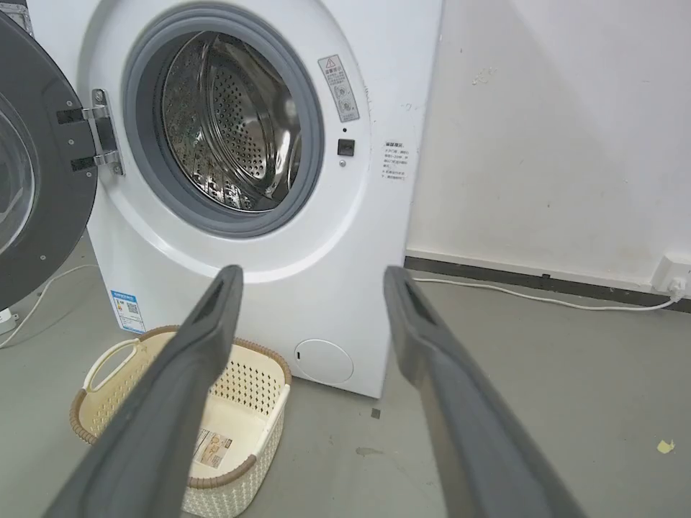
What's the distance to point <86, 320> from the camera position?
0.836 metres

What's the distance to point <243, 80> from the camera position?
0.803 metres

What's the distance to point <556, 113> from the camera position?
0.857 metres

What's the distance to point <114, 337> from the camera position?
0.790 metres

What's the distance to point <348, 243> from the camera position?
0.523 metres

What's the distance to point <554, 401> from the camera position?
0.740 metres

